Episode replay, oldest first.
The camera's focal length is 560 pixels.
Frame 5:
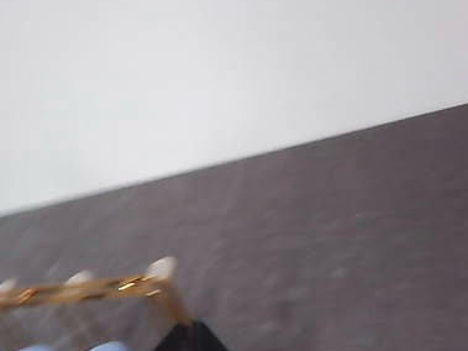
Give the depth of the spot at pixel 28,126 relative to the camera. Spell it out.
eighty-one centimetres
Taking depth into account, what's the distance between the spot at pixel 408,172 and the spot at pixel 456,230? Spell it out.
ten centimetres
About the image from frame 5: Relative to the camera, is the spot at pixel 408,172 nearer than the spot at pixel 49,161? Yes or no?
yes
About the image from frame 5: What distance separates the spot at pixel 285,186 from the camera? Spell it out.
sixty-three centimetres
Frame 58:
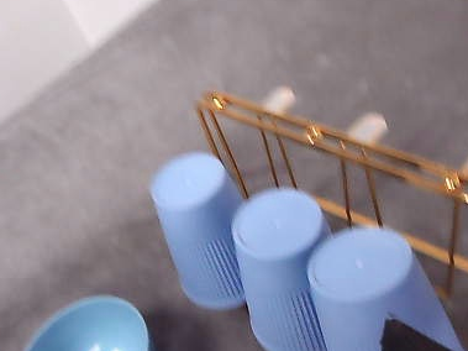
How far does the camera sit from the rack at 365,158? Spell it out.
thirty-three centimetres
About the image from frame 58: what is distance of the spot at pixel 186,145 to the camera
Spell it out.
sixty-nine centimetres
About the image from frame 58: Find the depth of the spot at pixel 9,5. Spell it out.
one hundred forty-six centimetres
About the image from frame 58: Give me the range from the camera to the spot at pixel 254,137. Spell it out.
sixty-five centimetres
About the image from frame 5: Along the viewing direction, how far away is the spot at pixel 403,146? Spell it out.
sixty-one centimetres
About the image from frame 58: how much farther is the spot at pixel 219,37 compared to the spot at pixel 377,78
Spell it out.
nineteen centimetres
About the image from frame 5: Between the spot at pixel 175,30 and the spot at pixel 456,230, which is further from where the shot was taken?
the spot at pixel 175,30
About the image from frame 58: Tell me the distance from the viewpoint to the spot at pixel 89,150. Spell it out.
seventy-five centimetres
